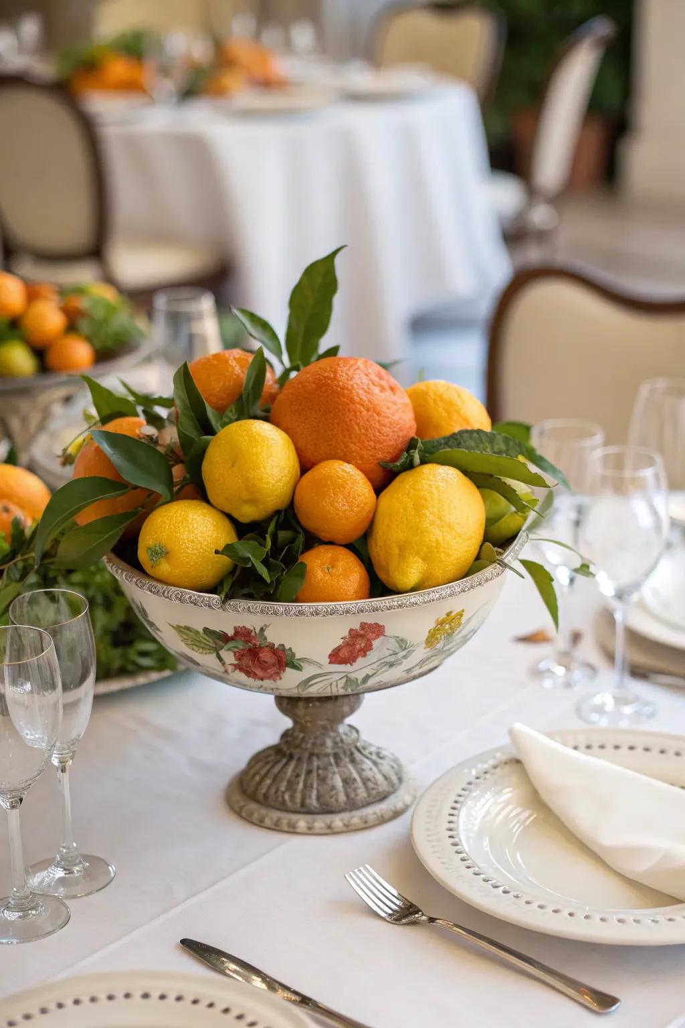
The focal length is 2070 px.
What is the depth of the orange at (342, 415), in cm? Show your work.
Edges: (271, 422), (415, 422)
Actual span ~ 9.5 cm
Span in the image = 415 - 271 = 144 px
Depth = focal length * actual span / span in the image = 2070 * 9.5 / 144 = 136.6 cm
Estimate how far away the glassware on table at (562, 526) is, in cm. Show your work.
Edges: (567, 418), (567, 688)
Actual span ~ 21.5 cm
Span in the image = 688 - 418 = 270 px
Depth = focal length * actual span / span in the image = 2070 * 21.5 / 270 = 164.8 cm
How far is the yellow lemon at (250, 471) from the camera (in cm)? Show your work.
Edges: (250, 419), (250, 523)
Actual span ~ 6.7 cm
Span in the image = 523 - 419 = 104 px
Depth = focal length * actual span / span in the image = 2070 * 6.7 / 104 = 133.4 cm
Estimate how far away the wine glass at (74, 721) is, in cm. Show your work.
Edges: (51, 588), (74, 899)
Actual span ~ 20.2 cm
Span in the image = sqrt((74 - 51)**2 + (899 - 588)**2) = 312 px
Depth = focal length * actual span / span in the image = 2070 * 20.2 / 312 = 134.0 cm
